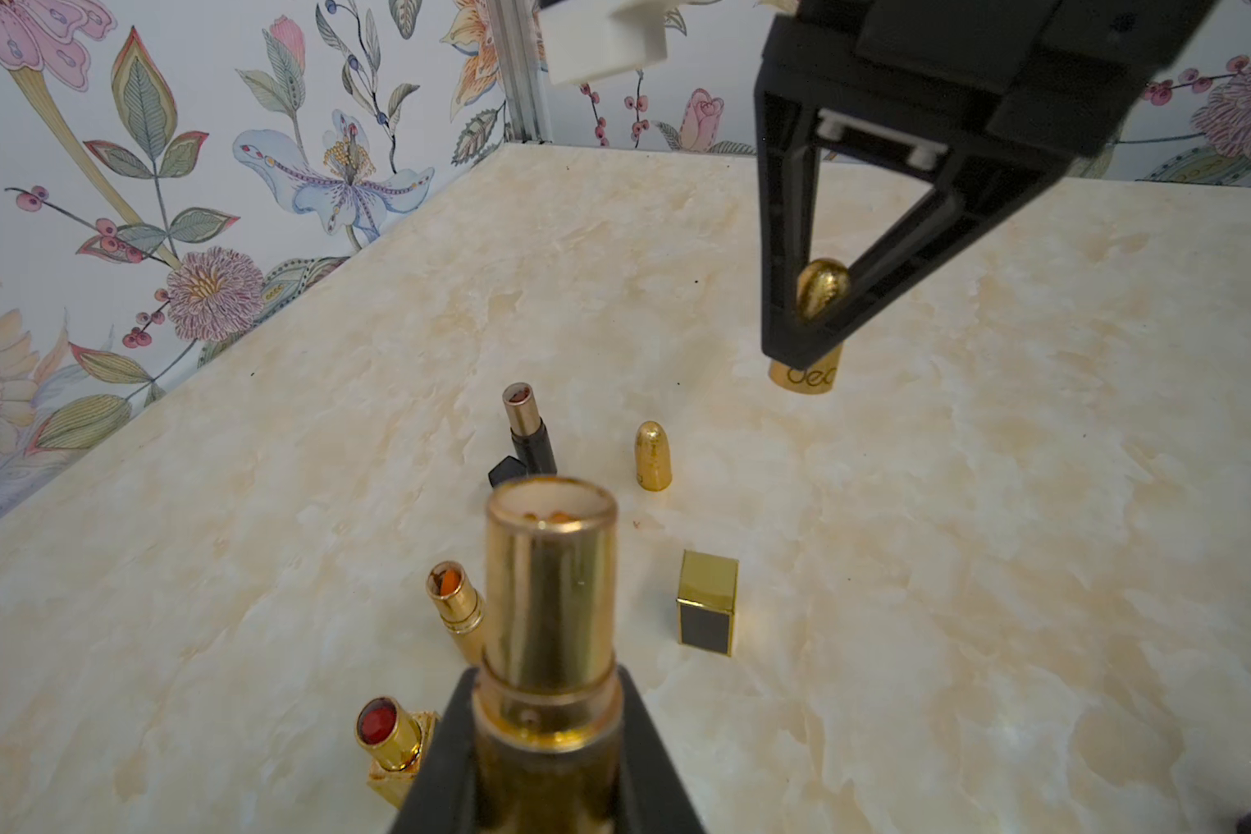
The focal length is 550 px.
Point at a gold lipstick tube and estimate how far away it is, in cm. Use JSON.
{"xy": [546, 691], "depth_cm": 6.3}
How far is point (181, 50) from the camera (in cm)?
45.2
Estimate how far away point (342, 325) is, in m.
0.494
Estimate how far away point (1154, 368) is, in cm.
30.5
